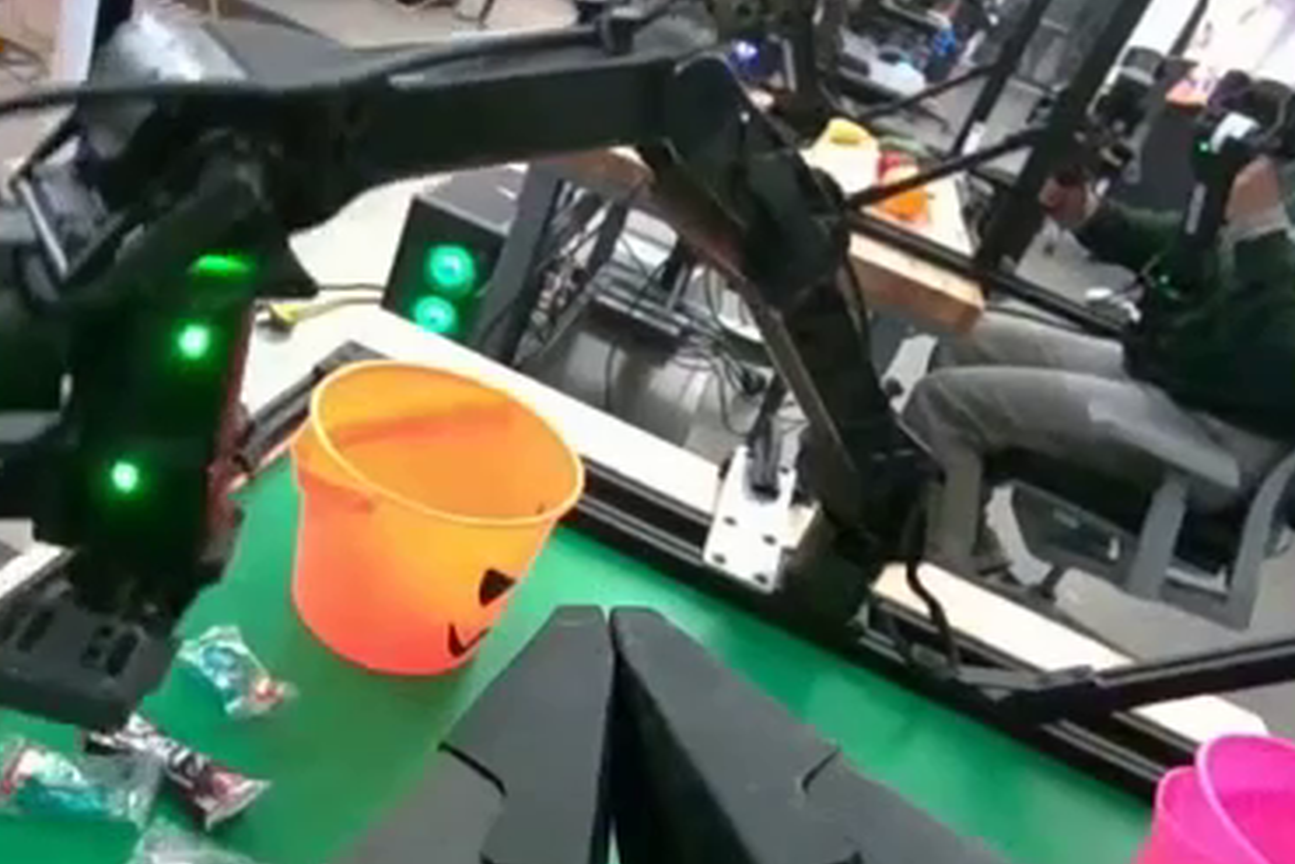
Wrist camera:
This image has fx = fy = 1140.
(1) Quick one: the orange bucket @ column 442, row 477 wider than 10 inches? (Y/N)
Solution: N
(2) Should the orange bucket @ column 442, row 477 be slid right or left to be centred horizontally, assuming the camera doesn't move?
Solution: right
